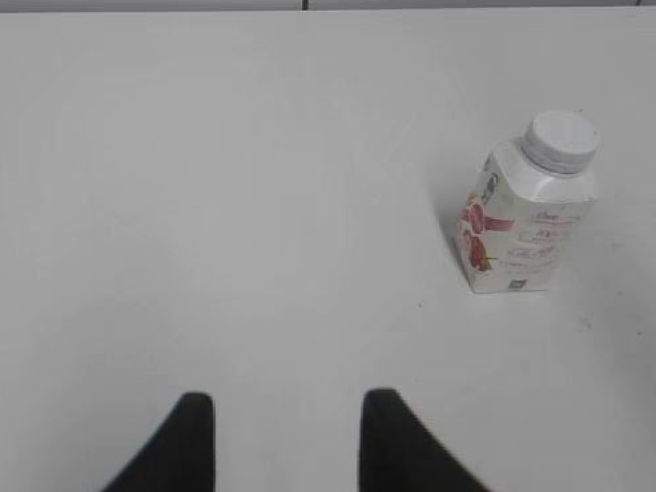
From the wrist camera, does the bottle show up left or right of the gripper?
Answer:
right
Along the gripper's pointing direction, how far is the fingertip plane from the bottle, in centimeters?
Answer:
around 26.7 centimetres
